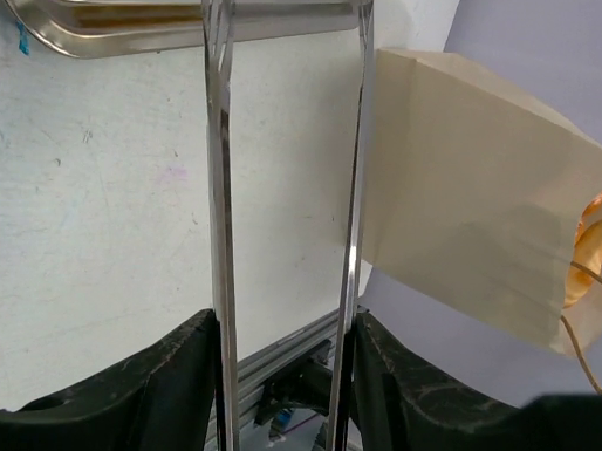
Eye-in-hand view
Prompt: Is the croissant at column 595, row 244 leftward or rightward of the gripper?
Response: Going by the photo, right.

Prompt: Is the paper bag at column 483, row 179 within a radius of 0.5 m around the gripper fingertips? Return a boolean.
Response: true

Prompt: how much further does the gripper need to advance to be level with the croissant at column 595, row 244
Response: Around 202 mm forward.

